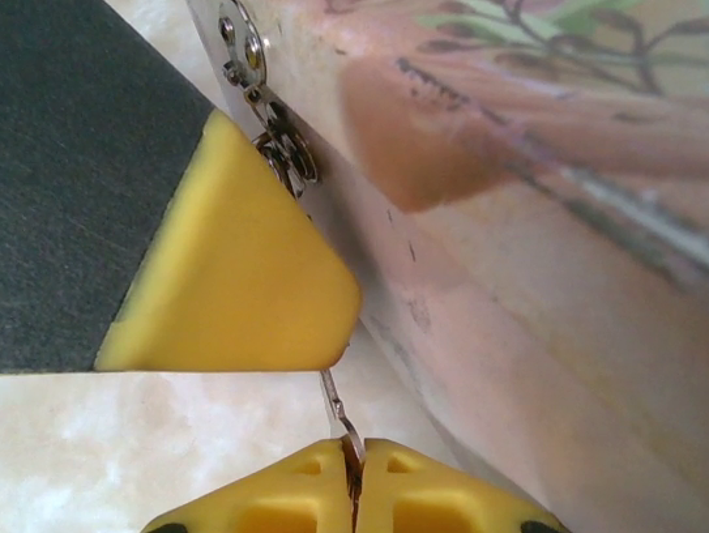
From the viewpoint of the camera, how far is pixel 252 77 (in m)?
0.089

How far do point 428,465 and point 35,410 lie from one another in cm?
17.3

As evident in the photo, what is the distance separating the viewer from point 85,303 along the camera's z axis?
5.7cm

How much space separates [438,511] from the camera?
7.1cm

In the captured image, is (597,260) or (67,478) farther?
(67,478)

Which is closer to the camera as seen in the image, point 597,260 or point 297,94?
point 597,260

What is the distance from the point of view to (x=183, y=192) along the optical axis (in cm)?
6.1

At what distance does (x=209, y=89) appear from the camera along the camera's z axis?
289mm

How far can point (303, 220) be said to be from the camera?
7.2cm

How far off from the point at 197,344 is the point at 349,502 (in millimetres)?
30

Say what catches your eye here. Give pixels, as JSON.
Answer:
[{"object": "key", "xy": [337, 403]}]

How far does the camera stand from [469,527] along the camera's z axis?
6.6cm

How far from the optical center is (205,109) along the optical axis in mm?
64

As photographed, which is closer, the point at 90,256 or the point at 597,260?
the point at 597,260

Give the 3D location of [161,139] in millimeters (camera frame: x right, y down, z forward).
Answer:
(-23, -15, 62)

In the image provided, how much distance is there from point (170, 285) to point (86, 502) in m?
0.144

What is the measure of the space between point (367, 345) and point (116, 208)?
0.121 metres

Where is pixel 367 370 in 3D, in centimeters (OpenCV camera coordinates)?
(0.4, 3.4, 16.6)
